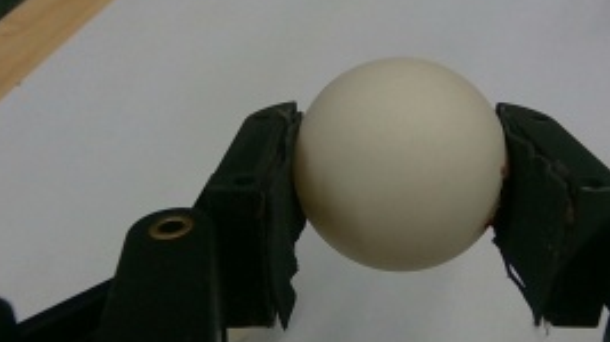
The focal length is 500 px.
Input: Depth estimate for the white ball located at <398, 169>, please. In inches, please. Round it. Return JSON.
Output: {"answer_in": 3}
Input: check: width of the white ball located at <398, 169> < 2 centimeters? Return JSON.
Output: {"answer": false}
